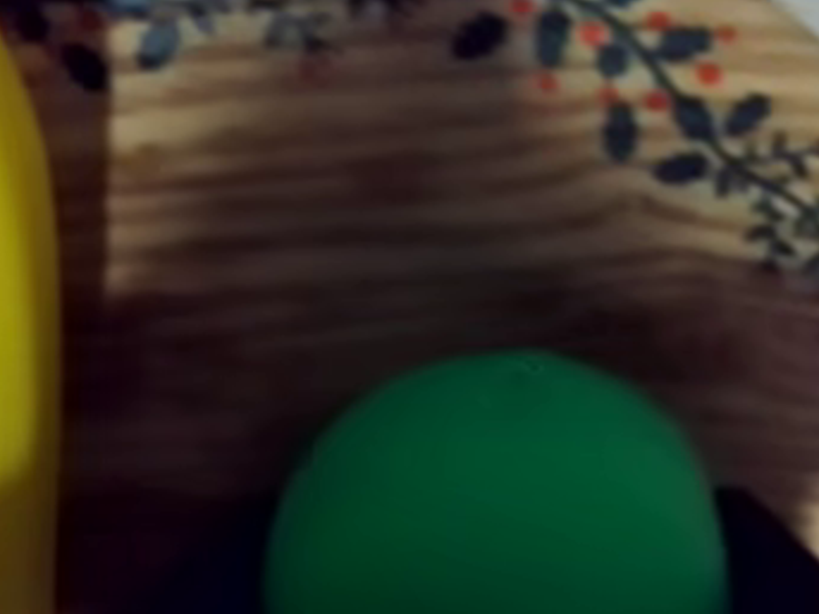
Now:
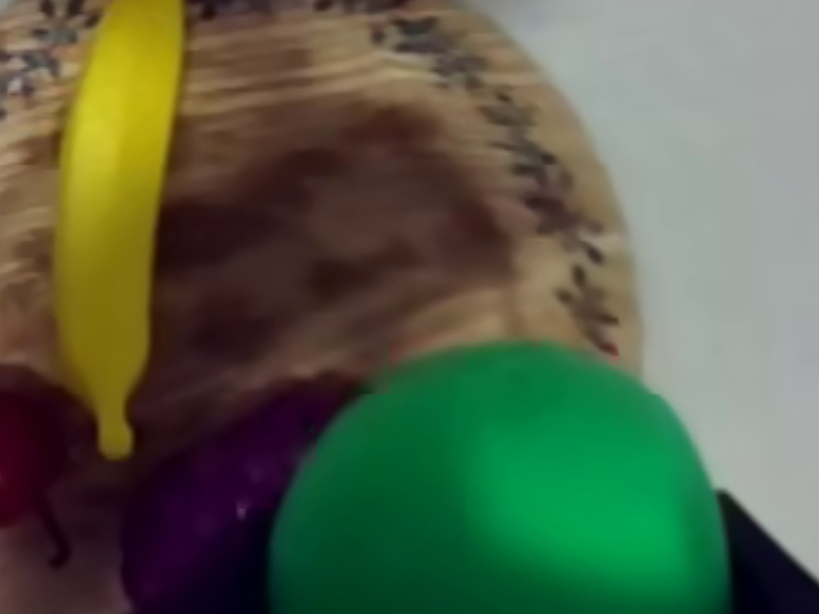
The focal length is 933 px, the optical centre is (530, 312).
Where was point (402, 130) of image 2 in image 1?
[652, 367]
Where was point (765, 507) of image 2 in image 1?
out of view
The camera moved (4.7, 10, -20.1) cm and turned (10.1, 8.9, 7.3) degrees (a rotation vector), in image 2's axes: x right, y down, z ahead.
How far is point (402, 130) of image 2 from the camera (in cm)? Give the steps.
Match in image 1: (652, 367)
Lens distortion: small
Corrected for the turn = (652, 367) rotated by (-10.1, -8.9, -7.3) degrees = (524, 527)
Shift in y = 527 - 130 = 397 px
Pixels from centre = 527 - 312 = 215 px
Depth = (focal length * move down - pixels from centre * move ahead) / shift = (933 * 10 - 215 * (-20.1)) / 397 = (9330 - (-4321.5)) / 397 = 13651.5 / 397 = 34.4 cm
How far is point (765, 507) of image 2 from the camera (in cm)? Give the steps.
Match in image 1: out of view, so can't triangulate
Estimated depth: about 42.3 cm
